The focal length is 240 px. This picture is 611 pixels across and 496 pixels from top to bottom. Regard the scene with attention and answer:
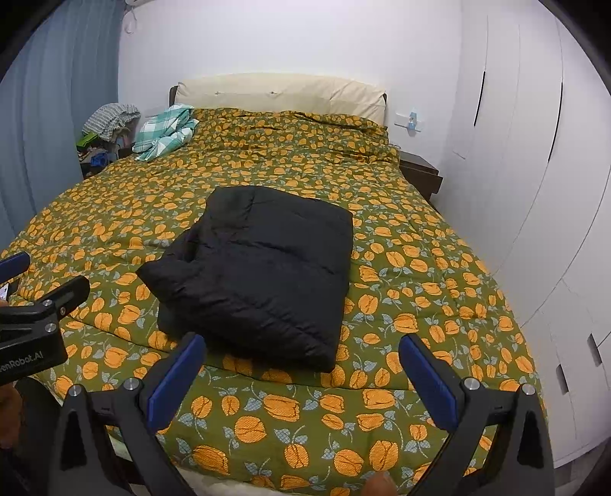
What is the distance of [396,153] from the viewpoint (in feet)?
3.906

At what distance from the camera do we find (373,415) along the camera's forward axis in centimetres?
25.5

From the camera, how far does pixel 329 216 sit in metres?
0.439

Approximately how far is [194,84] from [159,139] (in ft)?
2.024

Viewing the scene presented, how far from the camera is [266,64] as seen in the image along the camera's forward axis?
1269mm

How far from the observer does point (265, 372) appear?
1.010 feet

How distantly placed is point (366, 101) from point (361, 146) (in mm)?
508

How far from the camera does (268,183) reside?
845 millimetres

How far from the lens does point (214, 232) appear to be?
331 mm

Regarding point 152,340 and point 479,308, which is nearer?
point 152,340

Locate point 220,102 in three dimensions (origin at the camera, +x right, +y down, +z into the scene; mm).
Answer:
(-579, -1162, 1320)

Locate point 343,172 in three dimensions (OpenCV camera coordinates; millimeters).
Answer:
(191, -413, 997)

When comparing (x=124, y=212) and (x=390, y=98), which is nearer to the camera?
(x=124, y=212)

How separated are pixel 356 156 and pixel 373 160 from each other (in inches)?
4.05

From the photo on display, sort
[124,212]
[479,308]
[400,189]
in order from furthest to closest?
1. [400,189]
2. [124,212]
3. [479,308]

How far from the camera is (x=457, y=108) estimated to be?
127.1 centimetres

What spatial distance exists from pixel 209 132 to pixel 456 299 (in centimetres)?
153.7

